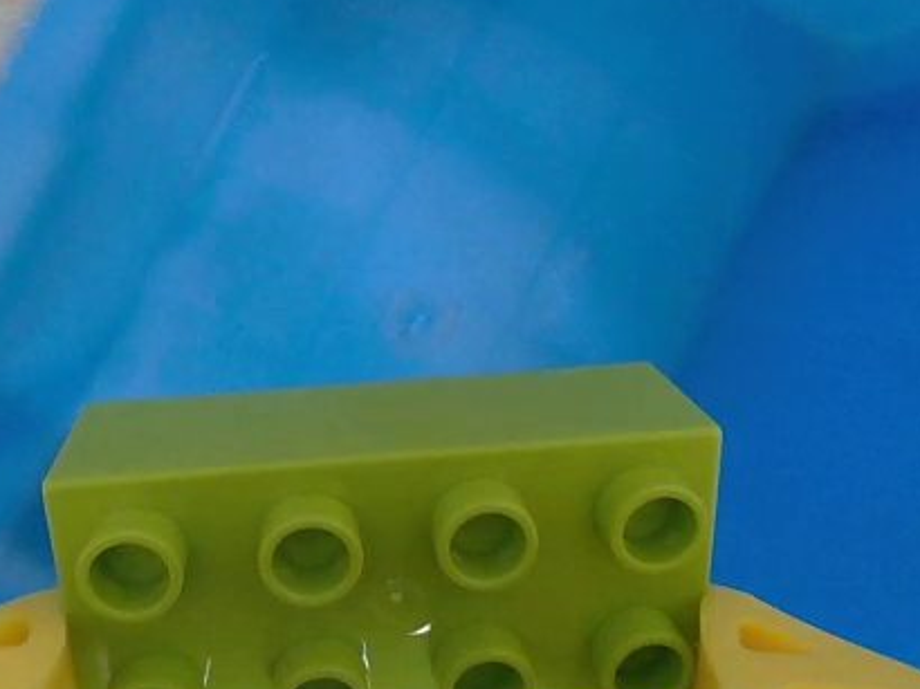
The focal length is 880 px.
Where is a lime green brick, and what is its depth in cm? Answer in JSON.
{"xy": [317, 568], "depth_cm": 8.3}
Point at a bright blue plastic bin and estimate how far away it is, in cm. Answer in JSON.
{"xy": [456, 77], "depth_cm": 21.2}
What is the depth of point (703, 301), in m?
0.221
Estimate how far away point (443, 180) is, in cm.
21.4
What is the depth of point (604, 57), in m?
0.215
